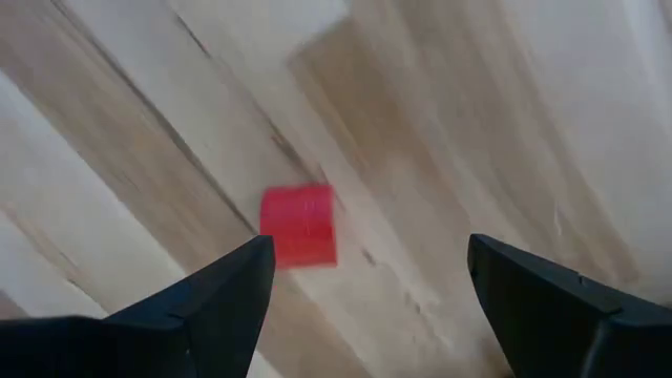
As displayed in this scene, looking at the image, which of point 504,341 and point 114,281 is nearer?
point 504,341

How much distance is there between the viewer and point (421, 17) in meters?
0.13

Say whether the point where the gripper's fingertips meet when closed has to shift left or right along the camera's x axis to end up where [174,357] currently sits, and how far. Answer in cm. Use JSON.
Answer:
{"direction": "left", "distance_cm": 3.8}

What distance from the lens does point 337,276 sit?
0.17 metres

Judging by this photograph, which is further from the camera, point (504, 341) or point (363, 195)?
point (363, 195)

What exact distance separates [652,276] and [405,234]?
0.12 metres

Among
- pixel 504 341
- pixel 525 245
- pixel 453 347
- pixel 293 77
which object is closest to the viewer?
pixel 504 341

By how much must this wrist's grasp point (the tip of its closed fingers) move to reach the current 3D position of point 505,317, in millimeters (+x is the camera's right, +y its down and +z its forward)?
(31, 14, -23)

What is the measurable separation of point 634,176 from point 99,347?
195 mm

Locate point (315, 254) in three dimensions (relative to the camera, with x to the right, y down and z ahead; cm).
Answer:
(-1.2, 2.7, 14.7)

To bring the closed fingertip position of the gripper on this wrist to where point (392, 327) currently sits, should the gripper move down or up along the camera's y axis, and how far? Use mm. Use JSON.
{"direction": "down", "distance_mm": 54}

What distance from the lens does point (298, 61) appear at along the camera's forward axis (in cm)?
13.7

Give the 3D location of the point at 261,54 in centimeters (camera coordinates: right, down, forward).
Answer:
(-3.2, -5.5, 13.7)

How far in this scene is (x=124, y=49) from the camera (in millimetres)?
137

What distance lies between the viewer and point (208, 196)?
158mm

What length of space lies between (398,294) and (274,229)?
0.07 m

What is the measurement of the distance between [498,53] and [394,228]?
0.281ft

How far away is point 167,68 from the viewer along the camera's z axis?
139mm

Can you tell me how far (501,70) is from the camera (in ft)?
0.45

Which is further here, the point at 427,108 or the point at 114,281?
the point at 114,281

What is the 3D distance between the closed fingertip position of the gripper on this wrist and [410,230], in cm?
5.6

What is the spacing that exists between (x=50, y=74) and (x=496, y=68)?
0.18 metres

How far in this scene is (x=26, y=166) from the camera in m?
0.15

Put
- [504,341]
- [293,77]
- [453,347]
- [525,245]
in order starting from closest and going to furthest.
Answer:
[504,341] → [293,77] → [525,245] → [453,347]

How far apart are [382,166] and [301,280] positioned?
71mm

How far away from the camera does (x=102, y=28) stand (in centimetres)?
13.5

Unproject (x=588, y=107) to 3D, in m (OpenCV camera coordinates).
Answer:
(0.102, -0.035, 0.141)
